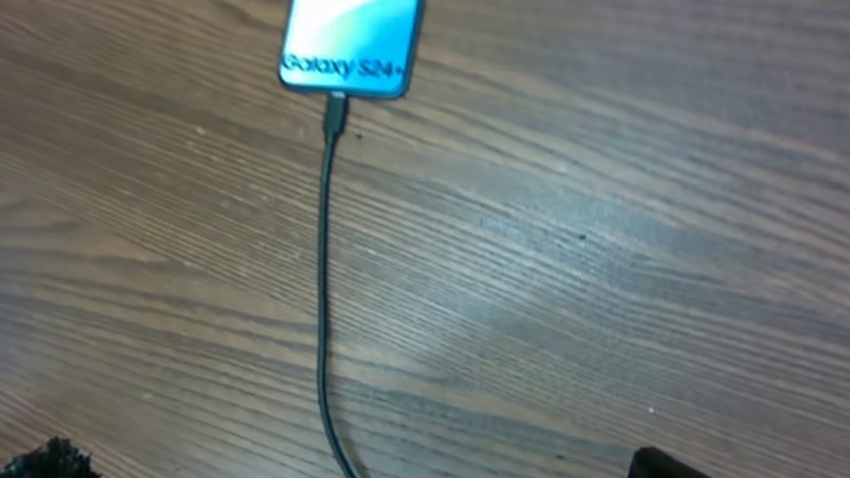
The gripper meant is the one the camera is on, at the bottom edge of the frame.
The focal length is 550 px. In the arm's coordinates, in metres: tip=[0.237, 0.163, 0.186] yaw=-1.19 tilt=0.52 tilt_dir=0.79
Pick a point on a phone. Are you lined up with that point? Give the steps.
Phone: at (356, 5)
Going straight down, the gripper lands at: (448, 357)
Gap right in the picture ~ -0.049 m
Gap up in the picture ~ 0.191 m
Picture right, in the arm's axes = (cos(yaw), sin(yaw)) = (cos(-1.19), sin(-1.19)) = (0.372, -0.928)
Picture up, in the arm's axes = (-sin(yaw), cos(yaw)) = (0.928, 0.372)
Move = gap right * picture right + gap up * picture up = -0.049 * (0.372, -0.928) + 0.191 * (0.928, 0.372) = (0.159, 0.117) m
Goal = tip + move = (0.237, 0.163) + (0.159, 0.117) = (0.396, 0.280) m
Distance to move = sqrt(0.159**2 + 0.117**2) = 0.197 m
Lined up (within 0.02 m)? 0.197 >= 0.02, so no
